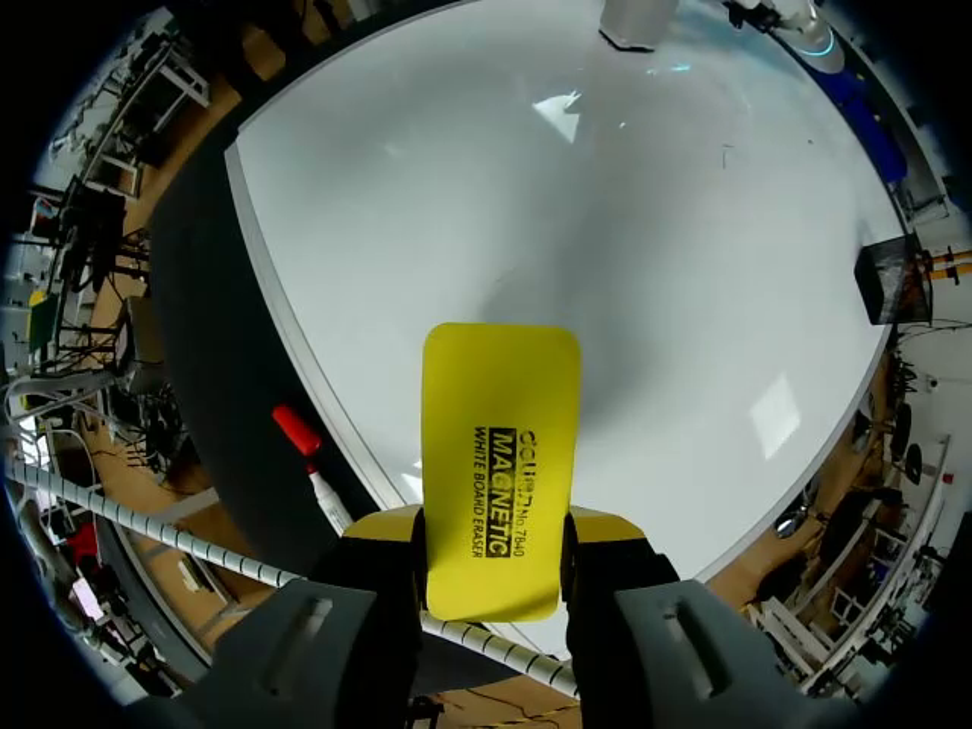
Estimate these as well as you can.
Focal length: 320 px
How wide do my fingers need to spread to hold the eraser at <501, 457>? Round it. Don't use digits.
Two inches
Give me the direct distance from the eraser at <501, 457> to the whiteboard at <608, 228>. Round it. Don't use digits.
Six inches
Let me know the depth of the marker at <330, 503>. Round it. Don't use digits.
Seven inches
Tell me the distance from the viewpoint to the whiteboard at <608, 228>. Round it. Don't use digits.
Seven inches
